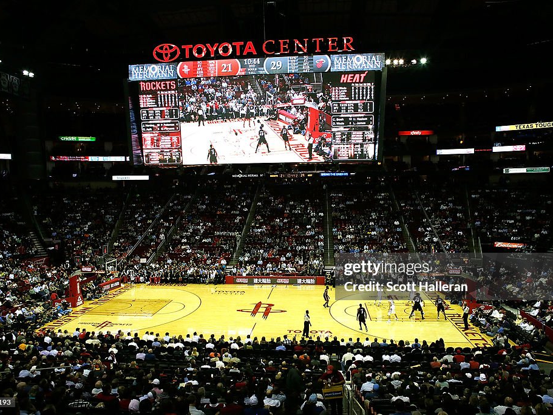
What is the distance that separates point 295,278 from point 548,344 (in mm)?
16949

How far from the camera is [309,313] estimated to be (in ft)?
75.0

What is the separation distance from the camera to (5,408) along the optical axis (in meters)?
7.68

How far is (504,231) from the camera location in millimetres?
34821

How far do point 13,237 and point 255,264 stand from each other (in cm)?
2080

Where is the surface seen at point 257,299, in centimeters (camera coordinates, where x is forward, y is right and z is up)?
(2601, -120, -588)

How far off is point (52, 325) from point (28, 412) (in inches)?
587

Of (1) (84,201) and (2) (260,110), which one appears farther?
(1) (84,201)

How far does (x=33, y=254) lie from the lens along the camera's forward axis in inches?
1345

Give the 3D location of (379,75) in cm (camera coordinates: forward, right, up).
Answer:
(2765, 698, 895)

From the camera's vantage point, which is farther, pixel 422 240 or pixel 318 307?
pixel 422 240

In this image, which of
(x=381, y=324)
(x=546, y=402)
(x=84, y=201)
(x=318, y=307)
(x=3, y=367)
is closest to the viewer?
(x=546, y=402)

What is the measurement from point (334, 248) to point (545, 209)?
63.3 feet

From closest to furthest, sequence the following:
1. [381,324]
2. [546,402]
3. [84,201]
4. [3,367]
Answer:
[546,402], [3,367], [381,324], [84,201]

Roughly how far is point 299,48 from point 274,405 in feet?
80.7

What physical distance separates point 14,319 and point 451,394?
2014cm

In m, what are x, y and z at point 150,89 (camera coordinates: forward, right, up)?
(29.28, -9.07, 8.47)

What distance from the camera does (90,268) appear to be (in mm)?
30475

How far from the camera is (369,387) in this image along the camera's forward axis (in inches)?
411

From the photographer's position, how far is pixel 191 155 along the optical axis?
29608mm

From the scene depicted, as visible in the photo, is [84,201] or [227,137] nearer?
[227,137]

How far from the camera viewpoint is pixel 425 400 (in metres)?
8.70

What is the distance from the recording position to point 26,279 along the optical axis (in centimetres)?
2782
